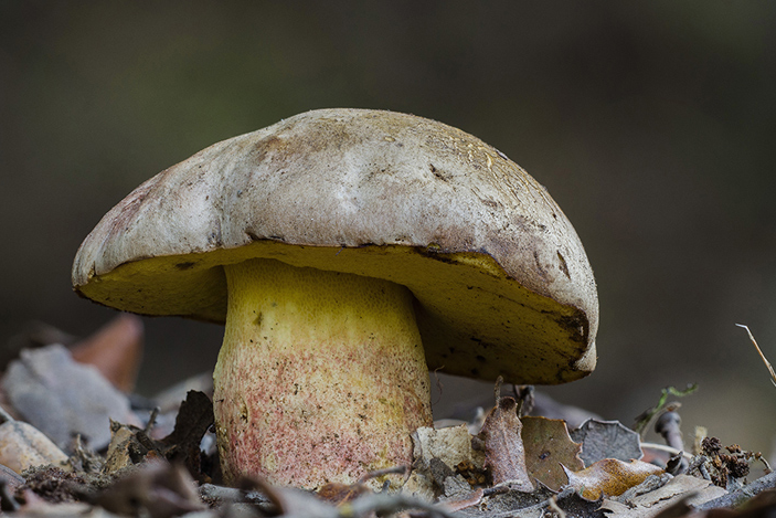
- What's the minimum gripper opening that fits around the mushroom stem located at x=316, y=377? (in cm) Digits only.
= 4.6
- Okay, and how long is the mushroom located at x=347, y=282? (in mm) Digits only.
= 107
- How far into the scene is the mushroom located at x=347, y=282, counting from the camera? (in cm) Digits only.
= 21.1
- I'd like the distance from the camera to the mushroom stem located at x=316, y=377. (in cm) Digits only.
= 20.7
